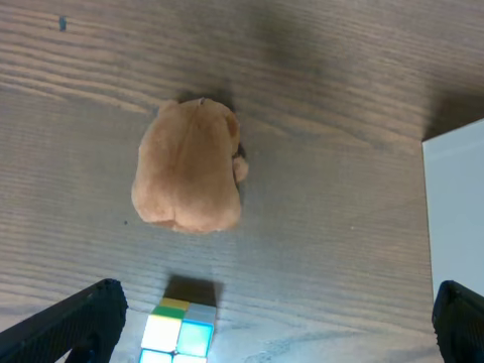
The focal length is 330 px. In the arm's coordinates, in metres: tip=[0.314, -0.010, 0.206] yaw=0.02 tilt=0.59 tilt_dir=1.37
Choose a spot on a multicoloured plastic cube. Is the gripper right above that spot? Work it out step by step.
Multicoloured plastic cube: pixel (178, 329)
Spot straight below the gripper: (239, 245)
Gap right in the image ≈ -0.047 m
Gap up in the image ≈ -0.061 m
Image right, in the arm's axes = (cos(yaw), sin(yaw)) = (cos(0.02), sin(0.02)) = (1.000, 0.020)
Image up, in the arm's axes = (-sin(yaw), cos(yaw)) = (-0.020, 1.000)
Move = gap right × image right + gap up × image up = -0.047 × (1.000, 0.020) + (-0.061) × (-0.020, 1.000) = (-0.046, -0.062) m
Goal = tip + move = (0.314, -0.010) + (-0.046, -0.062) = (0.268, -0.072) m
Distance to move = √((-0.046)² + (-0.062)²) = 0.077 m
Lined up (within 0.02 m)? 0.077 ≥ 0.02, so no
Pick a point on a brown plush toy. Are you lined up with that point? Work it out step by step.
Brown plush toy: pixel (193, 167)
Spot straight below the gripper: (239, 245)
Gap right in the image ≈ -0.038 m
Gap up in the image ≈ 0.060 m
Image right, in the arm's axes = (cos(yaw), sin(yaw)) = (cos(0.02), sin(0.02)) = (1.000, 0.020)
Image up, in the arm's axes = (-sin(yaw), cos(yaw)) = (-0.020, 1.000)
Move = gap right × image right + gap up × image up = -0.038 × (1.000, 0.020) + 0.060 × (-0.020, 1.000) = (-0.039, 0.059) m
Goal = tip + move = (0.314, -0.010) + (-0.039, 0.059) = (0.275, 0.049) m
Distance to move = √((-0.039)² + 0.059²) = 0.071 m
Lined up (within 0.02 m)? 0.071 ≥ 0.02, so no
